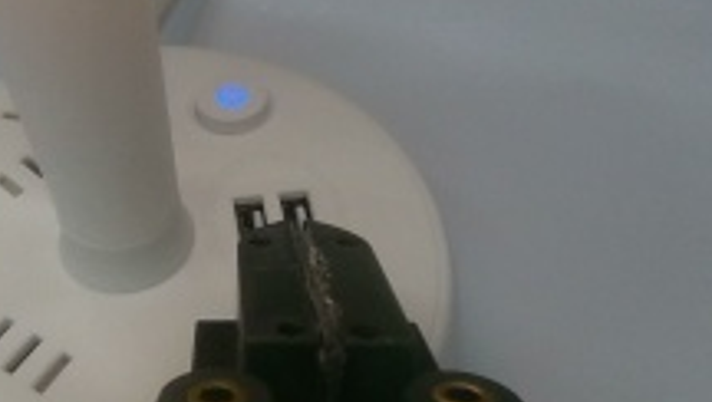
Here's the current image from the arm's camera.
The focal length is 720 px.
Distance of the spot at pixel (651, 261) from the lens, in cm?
about 17.6 cm
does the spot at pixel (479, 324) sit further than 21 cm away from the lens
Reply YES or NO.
NO
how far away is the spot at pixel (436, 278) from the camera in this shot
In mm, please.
about 128 mm
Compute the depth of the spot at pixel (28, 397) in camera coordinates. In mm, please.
about 103 mm
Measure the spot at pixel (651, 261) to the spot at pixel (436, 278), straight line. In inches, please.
about 2.8 in
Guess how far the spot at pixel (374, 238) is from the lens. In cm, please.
about 13.2 cm
